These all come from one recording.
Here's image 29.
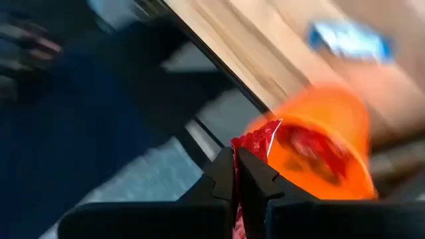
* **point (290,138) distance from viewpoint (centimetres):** 26.5
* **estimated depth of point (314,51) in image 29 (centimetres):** 28.9
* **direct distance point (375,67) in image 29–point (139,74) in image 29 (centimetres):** 50.4
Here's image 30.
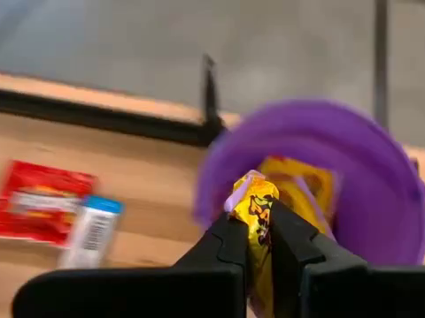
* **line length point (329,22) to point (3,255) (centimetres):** 158.7
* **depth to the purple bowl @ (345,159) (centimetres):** 22.9
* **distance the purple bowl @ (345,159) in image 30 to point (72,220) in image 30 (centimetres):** 25.0
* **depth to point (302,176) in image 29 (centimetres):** 29.1
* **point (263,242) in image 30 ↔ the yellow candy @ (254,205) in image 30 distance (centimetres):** 1.4
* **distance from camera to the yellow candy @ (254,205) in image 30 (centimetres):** 9.2
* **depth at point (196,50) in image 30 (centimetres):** 133.4
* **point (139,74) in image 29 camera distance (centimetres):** 56.5
